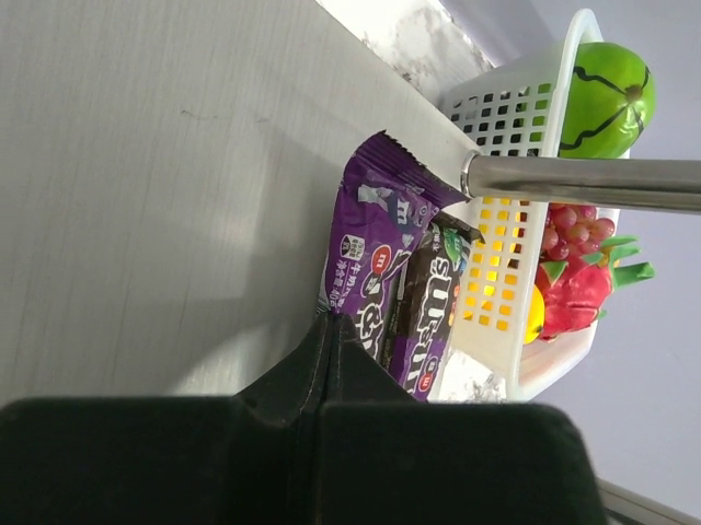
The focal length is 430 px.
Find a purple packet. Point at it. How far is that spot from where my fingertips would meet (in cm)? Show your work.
Where the fingertips would meet: at (334, 321), depth ≈ 14.9 cm
Purple packet: at (390, 197), depth ≈ 15.0 cm
Ahead = object depth - fingertip depth = 15.0 - 14.9 = 0.1 cm
Right of the fingertips ≈ 1.9 cm
Down from the fingertips ≈ -4.3 cm
Total distance = √(ahead² + right² + down²) = √(0.1² + 1.9² + (-4.3)²) = 4.7 cm
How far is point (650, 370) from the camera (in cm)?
70.1
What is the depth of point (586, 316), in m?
0.398
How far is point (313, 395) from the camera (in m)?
0.078
